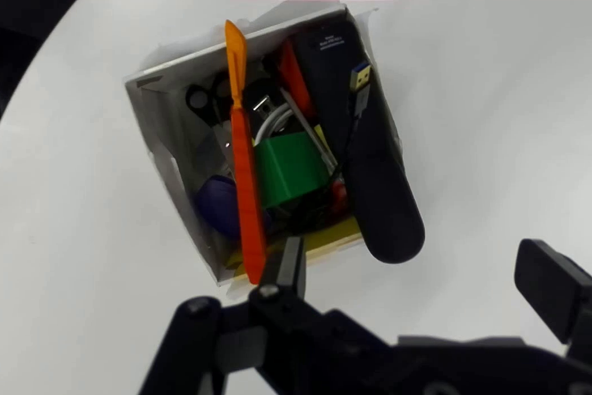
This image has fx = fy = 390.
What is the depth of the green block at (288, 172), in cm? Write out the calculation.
Real size ~ 5.1 cm
Edge pixels: (274, 136), (298, 196)
Size in pixels = sqrt((298 - 274)**2 + (196 - 136)**2) = 65 px
Distance from the camera = focal length * real size / size in pixels = 390 * 5.1 / 65 = 30.6 cm
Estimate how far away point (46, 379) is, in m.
0.438
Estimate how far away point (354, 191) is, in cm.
29.4
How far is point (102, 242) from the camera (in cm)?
40.9
